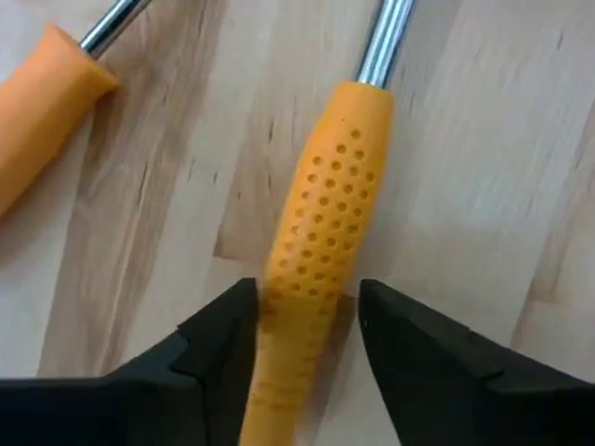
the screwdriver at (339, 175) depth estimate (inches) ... 3.9
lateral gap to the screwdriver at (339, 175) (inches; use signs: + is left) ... -0.2
